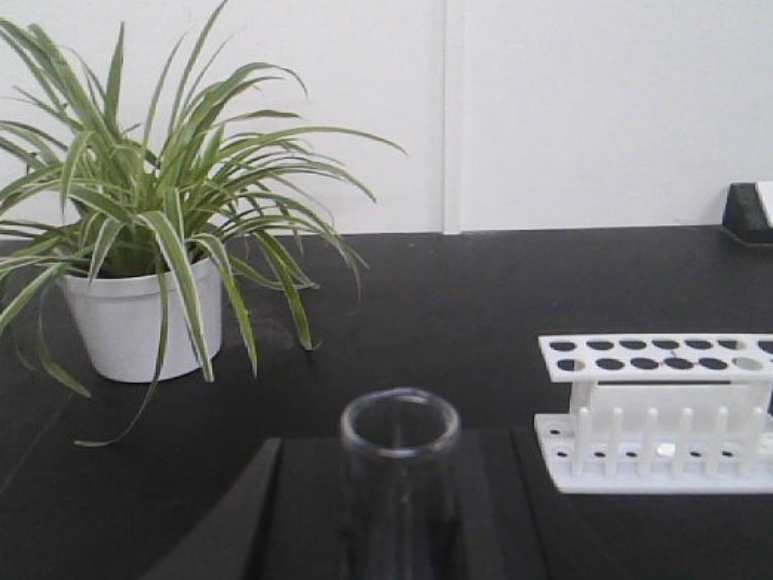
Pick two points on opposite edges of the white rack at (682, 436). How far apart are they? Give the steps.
Real span ~ 13.2 cm
Opposite edges: (682, 334), (682, 493)
Span in the image = 493 - 334 = 159 px
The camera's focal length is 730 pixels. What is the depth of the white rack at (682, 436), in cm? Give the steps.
Depth = focal length * real span / span in the image = 730 * 13.2 / 159 = 60.6 cm
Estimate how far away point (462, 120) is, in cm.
108.7
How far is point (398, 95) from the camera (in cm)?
107.0
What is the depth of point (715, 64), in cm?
105.8
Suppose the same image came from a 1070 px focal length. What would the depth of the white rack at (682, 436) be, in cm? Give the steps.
Depth = focal length * real span / span in the image = 1070 * 13.2 / 159 = 88.8 cm
